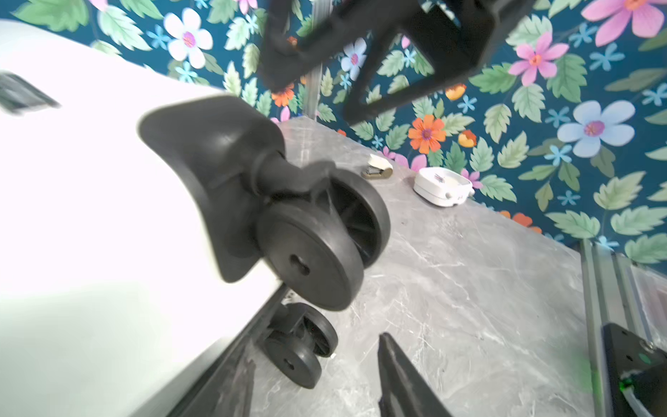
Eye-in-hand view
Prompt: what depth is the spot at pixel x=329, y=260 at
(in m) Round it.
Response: About 0.13 m from the camera.

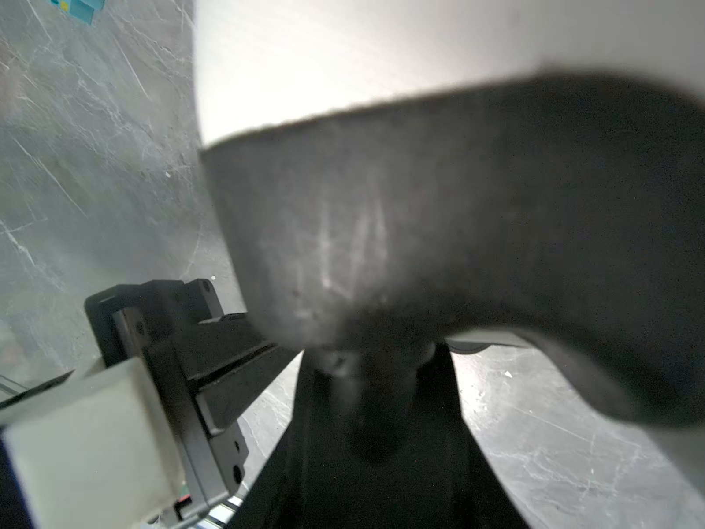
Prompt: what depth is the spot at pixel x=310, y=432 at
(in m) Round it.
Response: About 0.06 m from the camera.

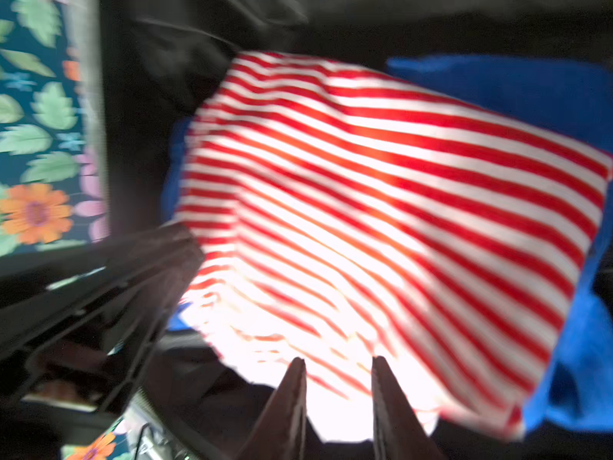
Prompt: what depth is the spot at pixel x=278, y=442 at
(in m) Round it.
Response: About 0.06 m from the camera.

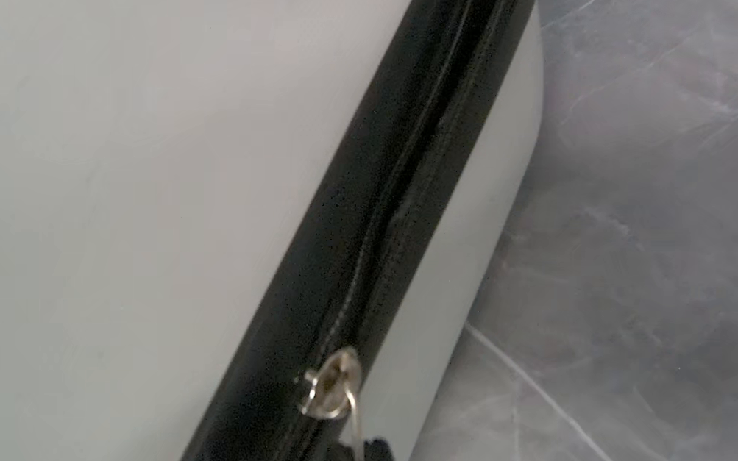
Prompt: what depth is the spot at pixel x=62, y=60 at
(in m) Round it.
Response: About 0.06 m from the camera.

